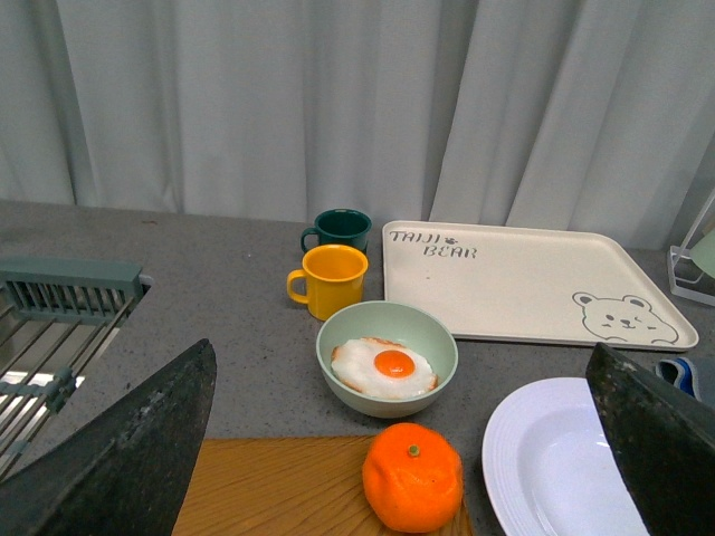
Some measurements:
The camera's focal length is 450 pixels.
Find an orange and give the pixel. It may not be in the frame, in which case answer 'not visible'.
[413, 476]
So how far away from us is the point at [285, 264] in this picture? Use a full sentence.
The distance from the camera to the point at [285, 264] is 63.8 cm.
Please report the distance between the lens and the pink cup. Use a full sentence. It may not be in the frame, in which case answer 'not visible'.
not visible
